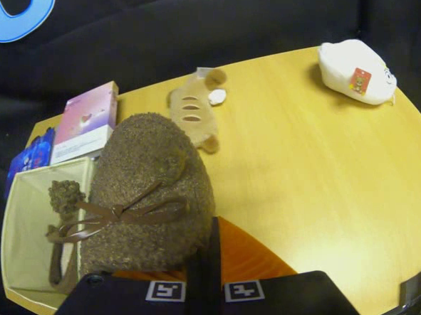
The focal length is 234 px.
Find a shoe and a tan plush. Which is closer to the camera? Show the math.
Shoe: at (148, 196), depth ≈ 11.7 cm
Tan plush: at (194, 110), depth ≈ 46.4 cm
Comparison: 11.7 < 46.4
Answer: shoe
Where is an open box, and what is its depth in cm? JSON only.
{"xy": [30, 231], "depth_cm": 29.3}
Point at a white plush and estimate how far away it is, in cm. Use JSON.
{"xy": [358, 71], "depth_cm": 37.4}
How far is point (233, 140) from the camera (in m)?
0.47
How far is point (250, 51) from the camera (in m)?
0.72
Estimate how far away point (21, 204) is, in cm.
30.1
